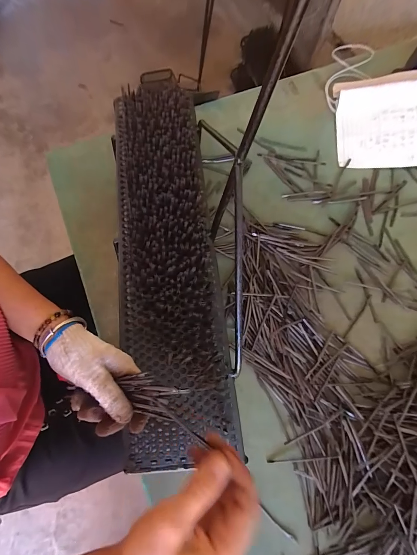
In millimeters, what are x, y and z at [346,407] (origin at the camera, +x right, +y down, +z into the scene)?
(196, 195, 425)

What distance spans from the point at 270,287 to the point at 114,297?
0.879ft

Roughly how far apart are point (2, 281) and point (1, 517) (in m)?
1.017

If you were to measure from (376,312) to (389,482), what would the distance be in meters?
0.250

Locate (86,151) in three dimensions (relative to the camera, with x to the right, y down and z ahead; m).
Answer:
(-0.265, -0.263, 0.582)

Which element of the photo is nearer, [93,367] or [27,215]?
[93,367]

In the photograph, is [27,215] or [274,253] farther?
[27,215]

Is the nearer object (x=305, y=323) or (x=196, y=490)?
(x=196, y=490)

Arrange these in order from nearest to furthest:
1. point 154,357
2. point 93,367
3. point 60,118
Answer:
point 93,367 < point 154,357 < point 60,118

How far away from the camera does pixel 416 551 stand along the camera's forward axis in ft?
1.192

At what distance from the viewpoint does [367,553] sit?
359 mm

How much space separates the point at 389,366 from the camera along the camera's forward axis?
45.9 cm

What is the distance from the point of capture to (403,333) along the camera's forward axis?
49.7 centimetres

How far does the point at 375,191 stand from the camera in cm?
60.2

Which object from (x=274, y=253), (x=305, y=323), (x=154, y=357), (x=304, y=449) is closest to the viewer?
(x=154, y=357)

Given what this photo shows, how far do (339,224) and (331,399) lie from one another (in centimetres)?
31.5

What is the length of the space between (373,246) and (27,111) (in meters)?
1.711

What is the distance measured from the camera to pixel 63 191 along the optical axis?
0.539 metres

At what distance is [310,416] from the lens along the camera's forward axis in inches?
16.44

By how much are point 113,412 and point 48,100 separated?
5.833ft

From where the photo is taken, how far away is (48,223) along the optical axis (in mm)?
1240

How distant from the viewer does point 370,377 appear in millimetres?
455

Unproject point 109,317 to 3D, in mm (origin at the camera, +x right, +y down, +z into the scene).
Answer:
(-175, 71, 456)
